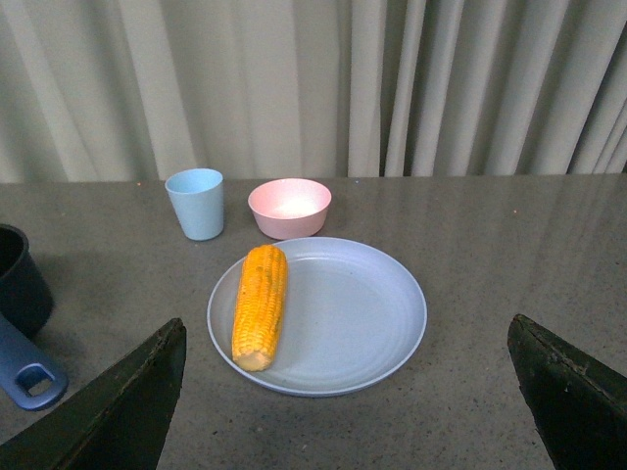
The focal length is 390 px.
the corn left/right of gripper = left
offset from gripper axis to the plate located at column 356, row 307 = right: 3.8 centimetres and down: 21.0 centimetres
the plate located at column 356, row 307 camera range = 42.8 centimetres
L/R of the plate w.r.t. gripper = right
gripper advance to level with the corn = 19.3 centimetres
